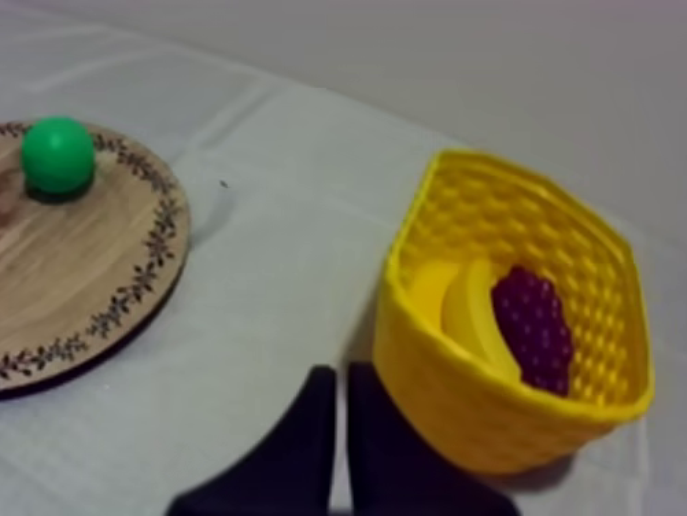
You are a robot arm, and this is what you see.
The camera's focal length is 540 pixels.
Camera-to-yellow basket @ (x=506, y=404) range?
9.7 inches

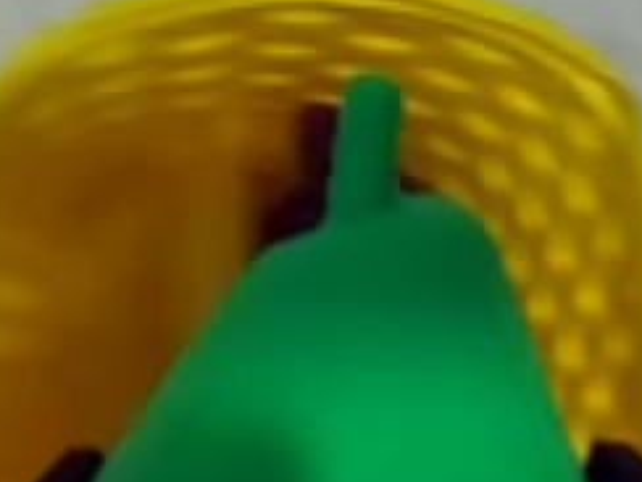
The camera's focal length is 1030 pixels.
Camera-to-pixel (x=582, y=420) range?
11.3 inches

